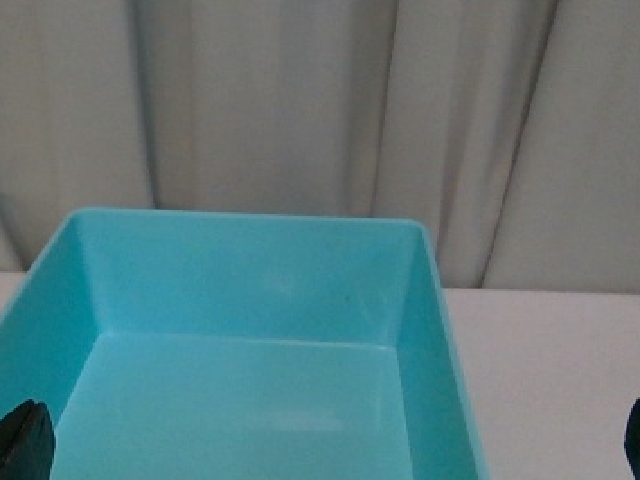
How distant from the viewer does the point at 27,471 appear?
8.7 centimetres

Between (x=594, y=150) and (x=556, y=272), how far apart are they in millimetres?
114

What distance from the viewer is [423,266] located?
45.4 centimetres

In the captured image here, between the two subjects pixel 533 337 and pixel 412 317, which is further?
pixel 533 337

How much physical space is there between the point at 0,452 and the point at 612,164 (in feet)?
1.690

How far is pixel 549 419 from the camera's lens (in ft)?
1.558

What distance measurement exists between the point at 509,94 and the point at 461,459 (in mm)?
284

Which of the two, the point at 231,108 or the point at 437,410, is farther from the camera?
the point at 231,108

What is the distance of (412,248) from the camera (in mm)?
480

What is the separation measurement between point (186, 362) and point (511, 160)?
0.908 feet

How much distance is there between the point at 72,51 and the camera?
46.4 centimetres

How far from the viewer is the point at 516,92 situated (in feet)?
1.670

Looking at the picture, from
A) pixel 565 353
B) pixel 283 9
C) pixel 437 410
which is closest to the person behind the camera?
pixel 437 410

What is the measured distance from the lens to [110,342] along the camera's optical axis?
508 millimetres

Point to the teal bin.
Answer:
(227,231)

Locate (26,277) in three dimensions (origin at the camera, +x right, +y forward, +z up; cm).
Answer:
(-17.0, 40.3, -2.2)

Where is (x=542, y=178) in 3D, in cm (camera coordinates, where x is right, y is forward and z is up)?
(16.0, 53.4, 4.4)

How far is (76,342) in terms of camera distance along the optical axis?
47.3 cm
